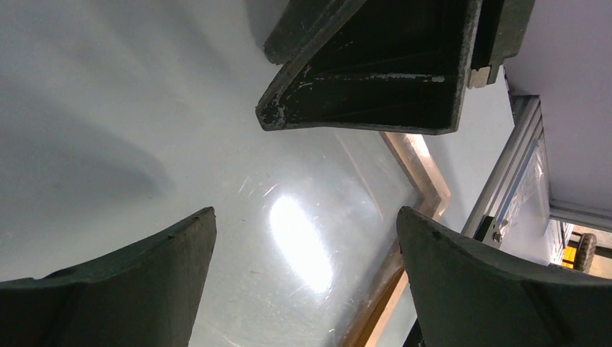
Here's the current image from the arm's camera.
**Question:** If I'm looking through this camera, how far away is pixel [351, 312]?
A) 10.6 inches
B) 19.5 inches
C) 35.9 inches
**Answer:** A) 10.6 inches

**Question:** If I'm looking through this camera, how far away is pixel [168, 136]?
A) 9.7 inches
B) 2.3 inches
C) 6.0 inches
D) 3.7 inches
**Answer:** C) 6.0 inches

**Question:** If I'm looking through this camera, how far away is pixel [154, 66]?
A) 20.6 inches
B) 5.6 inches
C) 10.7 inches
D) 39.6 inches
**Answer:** B) 5.6 inches

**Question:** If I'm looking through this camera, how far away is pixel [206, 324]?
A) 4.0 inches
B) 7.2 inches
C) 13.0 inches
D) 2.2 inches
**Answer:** B) 7.2 inches

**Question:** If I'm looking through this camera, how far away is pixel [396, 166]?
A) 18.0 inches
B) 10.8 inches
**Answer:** B) 10.8 inches

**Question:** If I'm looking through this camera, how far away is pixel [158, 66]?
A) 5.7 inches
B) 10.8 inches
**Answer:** A) 5.7 inches

